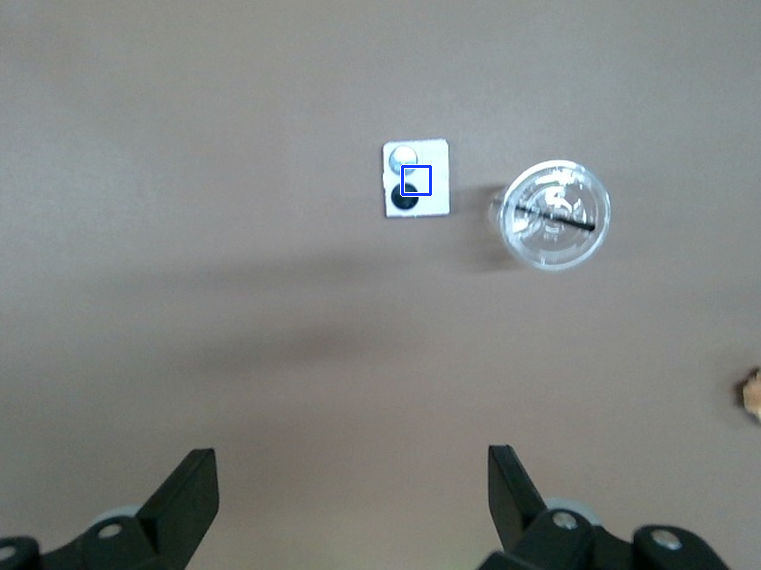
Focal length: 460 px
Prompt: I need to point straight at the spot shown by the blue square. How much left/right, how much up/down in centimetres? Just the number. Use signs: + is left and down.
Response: (-5.3, -14.0)

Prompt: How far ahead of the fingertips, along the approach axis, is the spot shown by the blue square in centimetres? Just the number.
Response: 39.2

